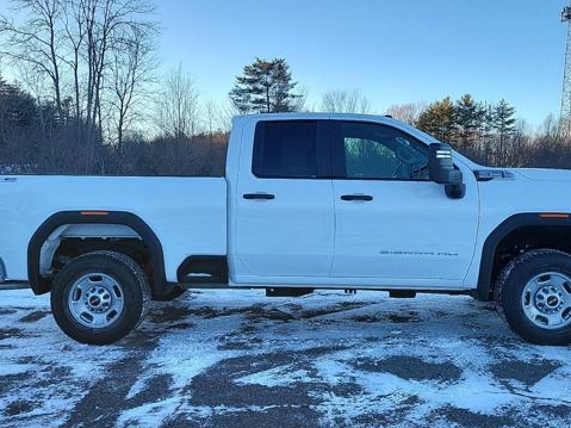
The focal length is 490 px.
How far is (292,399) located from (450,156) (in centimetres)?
229

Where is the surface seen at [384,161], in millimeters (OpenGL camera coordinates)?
(930, 493, -4522)

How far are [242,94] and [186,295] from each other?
4010 centimetres

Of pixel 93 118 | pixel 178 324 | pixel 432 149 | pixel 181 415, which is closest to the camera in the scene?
pixel 181 415

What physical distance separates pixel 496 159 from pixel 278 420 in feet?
96.2

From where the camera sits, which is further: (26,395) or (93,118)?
(93,118)

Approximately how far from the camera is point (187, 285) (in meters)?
4.64

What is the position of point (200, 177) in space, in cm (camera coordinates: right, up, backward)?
(-79, 35, -458)

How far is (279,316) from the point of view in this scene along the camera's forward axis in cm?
551

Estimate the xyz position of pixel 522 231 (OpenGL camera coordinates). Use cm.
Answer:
(222, -17, -447)

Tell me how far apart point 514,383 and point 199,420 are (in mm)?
2343

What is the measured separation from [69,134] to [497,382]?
24.5m

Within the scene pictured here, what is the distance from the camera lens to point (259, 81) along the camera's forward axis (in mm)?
44271

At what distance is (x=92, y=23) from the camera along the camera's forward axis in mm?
36016

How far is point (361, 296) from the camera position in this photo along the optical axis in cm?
641

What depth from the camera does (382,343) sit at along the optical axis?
178 inches

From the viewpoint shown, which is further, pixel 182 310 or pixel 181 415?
pixel 182 310

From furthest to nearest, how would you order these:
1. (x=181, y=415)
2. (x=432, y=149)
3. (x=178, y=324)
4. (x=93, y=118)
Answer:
(x=93, y=118), (x=178, y=324), (x=432, y=149), (x=181, y=415)

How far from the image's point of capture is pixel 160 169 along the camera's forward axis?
55.1 ft

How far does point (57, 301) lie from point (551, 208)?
451cm

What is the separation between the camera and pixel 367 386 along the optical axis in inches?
142

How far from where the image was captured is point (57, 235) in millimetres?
4644

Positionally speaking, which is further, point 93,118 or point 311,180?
point 93,118
